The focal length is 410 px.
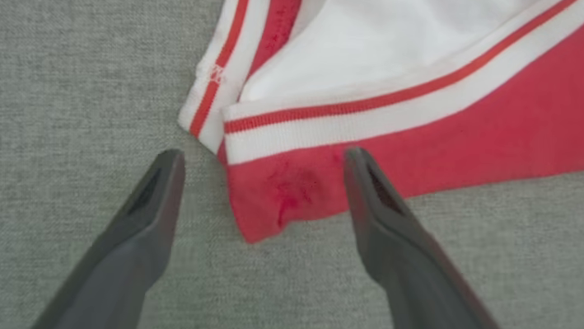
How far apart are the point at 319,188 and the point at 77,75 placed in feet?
0.28

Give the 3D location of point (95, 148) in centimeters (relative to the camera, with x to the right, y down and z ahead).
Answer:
(-6.2, -0.5, 12.1)

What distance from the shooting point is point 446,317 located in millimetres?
67

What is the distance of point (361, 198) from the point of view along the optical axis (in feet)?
0.30

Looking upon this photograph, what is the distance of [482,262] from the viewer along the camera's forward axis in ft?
0.50

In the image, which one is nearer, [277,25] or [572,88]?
[277,25]

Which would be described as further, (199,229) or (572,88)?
(572,88)

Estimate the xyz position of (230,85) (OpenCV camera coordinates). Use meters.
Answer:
(-0.020, -0.026, 0.129)

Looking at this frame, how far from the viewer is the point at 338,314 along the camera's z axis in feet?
0.46

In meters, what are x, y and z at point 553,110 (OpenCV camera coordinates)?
(0.097, -0.020, 0.157)

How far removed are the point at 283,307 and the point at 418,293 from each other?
0.234 feet

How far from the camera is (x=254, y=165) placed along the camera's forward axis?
0.409 feet

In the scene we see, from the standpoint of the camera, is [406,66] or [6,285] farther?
[406,66]

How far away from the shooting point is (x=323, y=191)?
0.13 meters

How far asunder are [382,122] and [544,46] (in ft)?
0.24

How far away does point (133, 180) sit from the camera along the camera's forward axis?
0.406 ft

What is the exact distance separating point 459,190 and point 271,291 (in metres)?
0.07

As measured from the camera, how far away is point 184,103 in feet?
0.42

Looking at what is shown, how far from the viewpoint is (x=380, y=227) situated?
0.08m

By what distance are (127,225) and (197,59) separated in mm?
71

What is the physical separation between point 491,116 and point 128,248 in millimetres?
132
